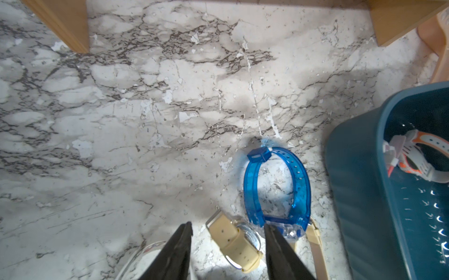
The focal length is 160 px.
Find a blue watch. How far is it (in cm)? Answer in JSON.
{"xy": [292, 225], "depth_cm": 14.0}
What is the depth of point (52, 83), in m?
0.14
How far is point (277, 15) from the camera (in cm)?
18.9
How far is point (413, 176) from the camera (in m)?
0.19
